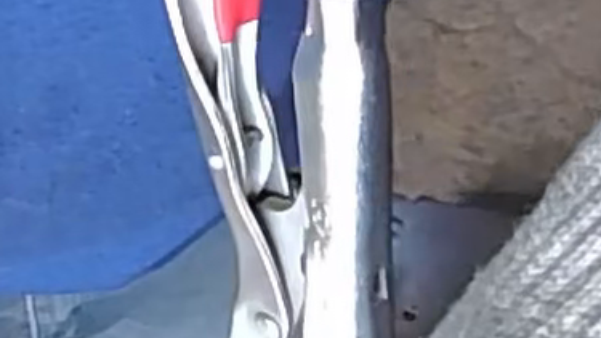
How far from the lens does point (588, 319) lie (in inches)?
5.83

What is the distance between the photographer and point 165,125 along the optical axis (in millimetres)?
288

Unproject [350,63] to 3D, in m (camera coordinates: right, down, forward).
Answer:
(0.008, -0.018, 0.188)

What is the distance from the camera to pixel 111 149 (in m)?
0.287

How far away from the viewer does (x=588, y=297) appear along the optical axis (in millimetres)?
150

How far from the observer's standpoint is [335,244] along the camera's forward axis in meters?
0.212

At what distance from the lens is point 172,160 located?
1.001 ft

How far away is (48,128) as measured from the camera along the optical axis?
0.883 ft

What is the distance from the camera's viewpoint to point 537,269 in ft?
0.521

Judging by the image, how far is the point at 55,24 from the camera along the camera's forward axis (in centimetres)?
24.9
